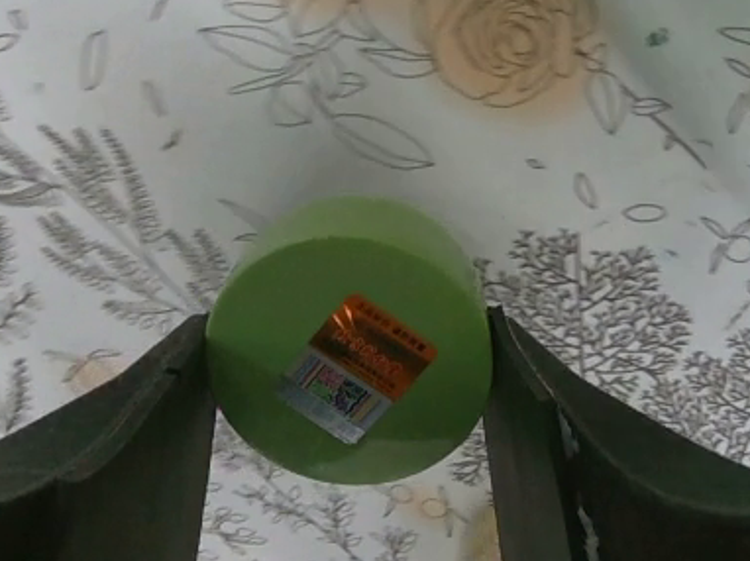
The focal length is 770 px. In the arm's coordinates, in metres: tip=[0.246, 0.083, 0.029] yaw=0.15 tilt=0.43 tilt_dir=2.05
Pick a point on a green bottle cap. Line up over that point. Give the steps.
Green bottle cap: at (348, 332)
Spot straight below the gripper: (352, 331)
Gap right in the picture ≈ 0.002 m
Gap up in the picture ≈ 0.011 m
Picture right, in the arm's axes = (cos(yaw), sin(yaw)) = (cos(0.15), sin(0.15)) = (0.989, 0.149)
Picture up, in the arm's axes = (-sin(yaw), cos(yaw)) = (-0.149, 0.989)
Move = gap right · picture right + gap up · picture up = 0.002 · (0.989, 0.149) + 0.011 · (-0.149, 0.989) = (0.000, 0.011) m
Goal = tip + move = (0.246, 0.083) + (0.000, 0.011) = (0.246, 0.094) m
Distance to move = √(0.000² + 0.011²) = 0.011 m
Lined up already (within 0.02 m)? 0.011 < 0.02, so yes
